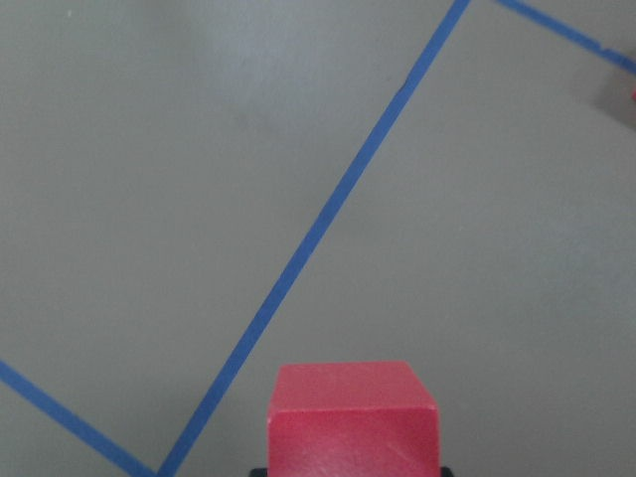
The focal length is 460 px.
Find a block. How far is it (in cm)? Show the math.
Location: (343, 419)
Edge pixels: (268, 419), (437, 419)
Span in the image = 437 - 268 = 169 px
True span: about 4.9 cm
Distance from the camera = focal length * true span / span in the image = 460 * 4.9 / 169 = 13.3 cm
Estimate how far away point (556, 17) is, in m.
0.335
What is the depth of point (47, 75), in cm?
33.9
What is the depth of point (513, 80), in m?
0.328
